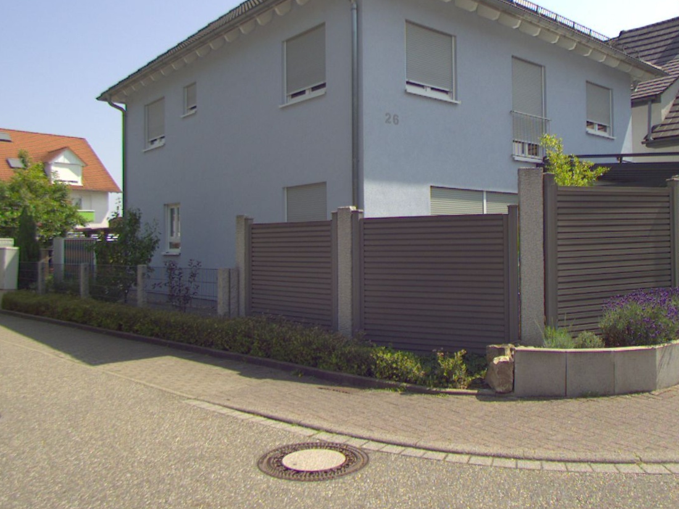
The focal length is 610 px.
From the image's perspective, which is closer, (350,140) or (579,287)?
(579,287)

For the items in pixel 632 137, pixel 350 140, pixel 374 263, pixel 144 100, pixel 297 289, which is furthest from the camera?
pixel 144 100

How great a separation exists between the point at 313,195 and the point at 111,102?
999cm

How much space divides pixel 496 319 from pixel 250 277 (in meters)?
3.98

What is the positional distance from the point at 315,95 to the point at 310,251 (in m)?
4.21

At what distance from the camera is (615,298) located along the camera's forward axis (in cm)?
653

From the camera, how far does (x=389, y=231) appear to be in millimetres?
7372

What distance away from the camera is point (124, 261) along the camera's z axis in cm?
1339

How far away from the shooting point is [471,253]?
6.87m

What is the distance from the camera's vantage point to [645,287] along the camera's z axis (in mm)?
7076

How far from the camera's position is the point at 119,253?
13.4 m

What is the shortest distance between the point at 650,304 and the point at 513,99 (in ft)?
26.1

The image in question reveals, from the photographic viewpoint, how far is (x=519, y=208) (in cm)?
659

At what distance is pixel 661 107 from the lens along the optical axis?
1947cm

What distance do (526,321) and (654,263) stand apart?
1.90 meters

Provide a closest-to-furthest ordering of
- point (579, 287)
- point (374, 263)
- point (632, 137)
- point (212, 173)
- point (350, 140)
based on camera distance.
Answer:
point (579, 287)
point (374, 263)
point (350, 140)
point (212, 173)
point (632, 137)

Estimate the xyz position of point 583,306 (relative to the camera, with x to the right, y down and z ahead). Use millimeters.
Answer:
(2708, 560, 6726)

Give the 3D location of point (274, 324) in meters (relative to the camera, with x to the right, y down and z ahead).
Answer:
(-0.82, 0.86, 7.99)

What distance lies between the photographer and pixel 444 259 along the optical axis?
23.0 feet

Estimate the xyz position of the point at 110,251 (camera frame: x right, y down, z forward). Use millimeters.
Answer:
(-4912, -72, 13422)

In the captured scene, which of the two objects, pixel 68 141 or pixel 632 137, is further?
pixel 68 141

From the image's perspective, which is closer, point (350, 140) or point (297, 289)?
point (297, 289)

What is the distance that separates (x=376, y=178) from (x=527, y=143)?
190 inches
